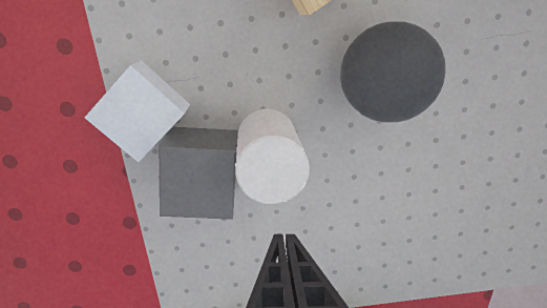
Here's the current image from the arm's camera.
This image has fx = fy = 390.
Question: Give me the range from the camera to the block @ (138, 110). I need it in inches. Roughly is fine. Answer in JSON.
Answer: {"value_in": 9}

Question: Give me the range from the camera to the surface at (271, 81). I need it in inches. Roughly is fine. Answer in JSON.
Answer: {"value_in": 10}

Question: Give me the range from the camera to the ball @ (393, 72). I need it in inches. Roughly is fine. Answer in JSON.
Answer: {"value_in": 8}

Question: Give me the range from the camera to the cube @ (197, 172). I need it in inches. Roughly is fine. Answer in JSON.
Answer: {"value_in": 9}

Question: Give me the range from the camera to the cylinder @ (270, 158). I need it in inches. Roughly is fine. Answer in JSON.
Answer: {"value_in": 8}

Question: Give me the range from the camera to the surface at (167, 296). I need it in inches. Roughly is fine. Answer in JSON.
Answer: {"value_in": 12}

Question: The surface at (533, 1) is how far from the camera, in inches? Roughly is fine. Answer in JSON.
Answer: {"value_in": 10}

